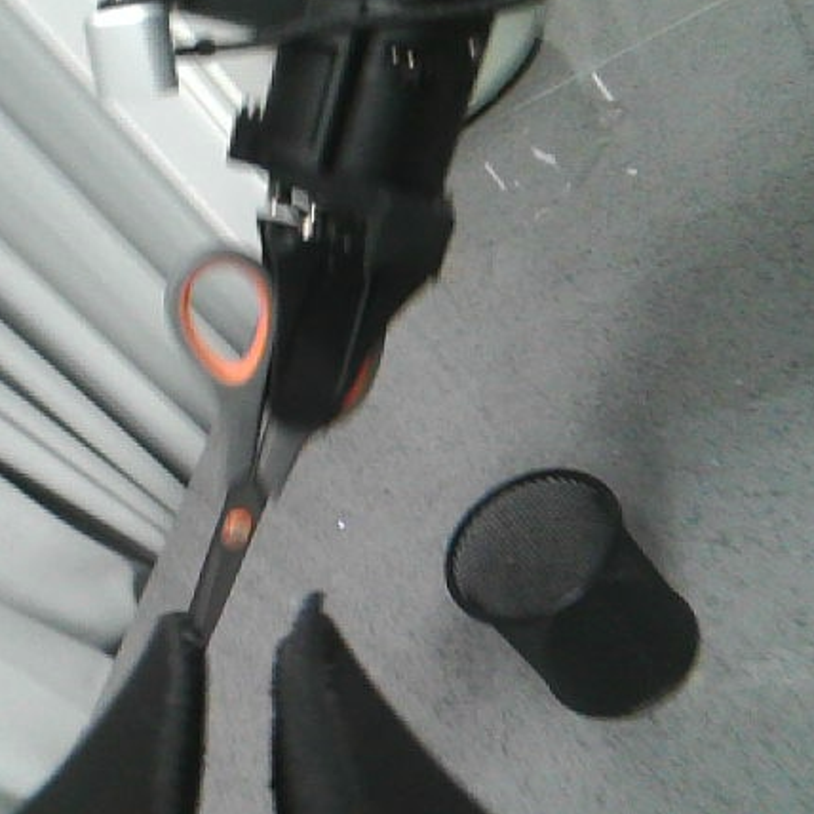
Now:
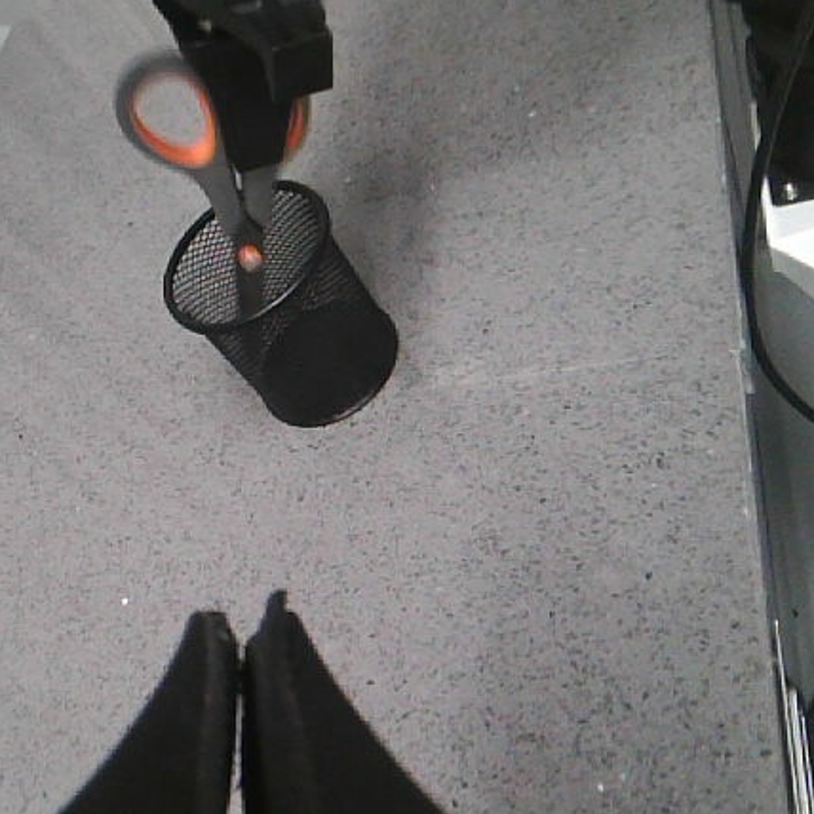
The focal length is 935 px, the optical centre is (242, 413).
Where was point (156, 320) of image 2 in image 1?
[420, 591]
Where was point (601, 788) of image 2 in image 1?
out of view
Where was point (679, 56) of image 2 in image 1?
out of view
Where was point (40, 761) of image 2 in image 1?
out of view
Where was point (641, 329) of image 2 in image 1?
out of view
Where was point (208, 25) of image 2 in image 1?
moved
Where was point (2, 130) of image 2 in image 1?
hidden
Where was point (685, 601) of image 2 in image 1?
out of view
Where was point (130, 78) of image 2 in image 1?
moved
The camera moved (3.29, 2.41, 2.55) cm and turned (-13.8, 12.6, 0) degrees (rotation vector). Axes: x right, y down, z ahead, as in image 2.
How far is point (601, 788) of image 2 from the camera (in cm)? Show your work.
Match in image 1: out of view, so can't triangulate
Estimated depth ≈ 33.5 cm
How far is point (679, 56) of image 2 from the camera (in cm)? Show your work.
Match in image 1: out of view, so can't triangulate
Estimated depth ≈ 49.3 cm
